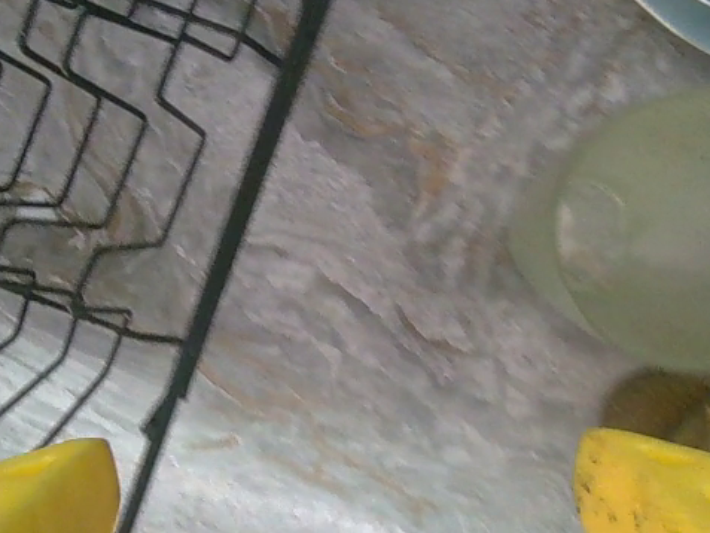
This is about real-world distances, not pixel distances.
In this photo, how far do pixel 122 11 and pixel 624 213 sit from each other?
0.251m

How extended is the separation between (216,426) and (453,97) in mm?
198

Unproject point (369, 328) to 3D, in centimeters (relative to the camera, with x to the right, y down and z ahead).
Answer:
(0.7, 3.0, 28.4)

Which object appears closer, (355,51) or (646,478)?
(646,478)

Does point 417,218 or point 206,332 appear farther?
point 417,218

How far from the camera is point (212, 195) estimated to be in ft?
0.932

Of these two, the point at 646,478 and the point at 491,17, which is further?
the point at 491,17

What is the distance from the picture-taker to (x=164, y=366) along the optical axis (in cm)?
29.0

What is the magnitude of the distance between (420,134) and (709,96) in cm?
13.5

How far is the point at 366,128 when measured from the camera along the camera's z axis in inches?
10.98

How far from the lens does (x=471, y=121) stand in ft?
0.907

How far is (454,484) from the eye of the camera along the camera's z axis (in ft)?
0.940

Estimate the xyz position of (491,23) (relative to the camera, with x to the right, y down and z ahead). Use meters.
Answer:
(0.065, -0.116, 0.273)

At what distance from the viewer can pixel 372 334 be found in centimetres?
28.4

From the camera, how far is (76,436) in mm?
294

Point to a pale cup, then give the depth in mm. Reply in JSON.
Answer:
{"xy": [672, 227], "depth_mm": 164}

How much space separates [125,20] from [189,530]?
25.8 centimetres

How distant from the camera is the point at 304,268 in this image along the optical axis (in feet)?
0.932
